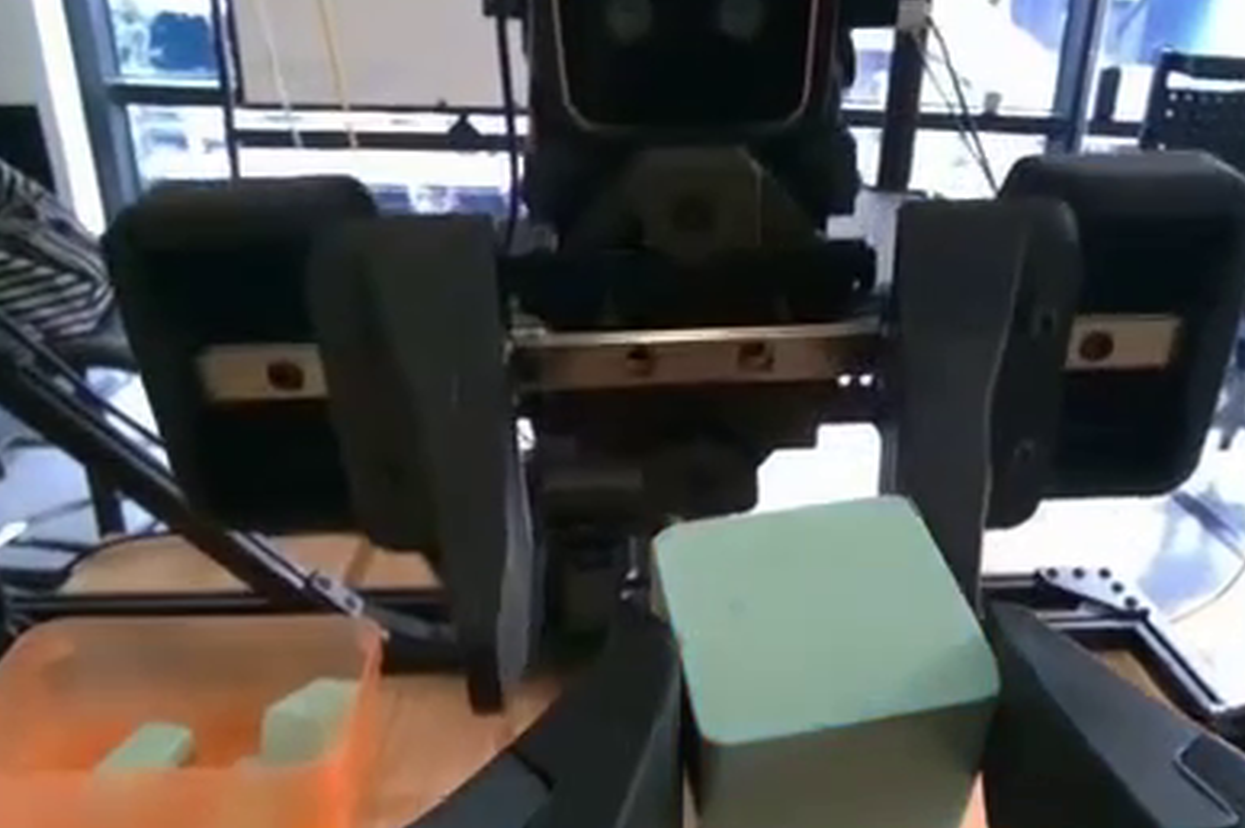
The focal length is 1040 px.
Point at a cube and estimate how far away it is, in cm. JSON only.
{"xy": [823, 701], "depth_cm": 9.0}
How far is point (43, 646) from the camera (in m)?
0.549
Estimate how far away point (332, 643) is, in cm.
57.4
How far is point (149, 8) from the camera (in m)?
3.105
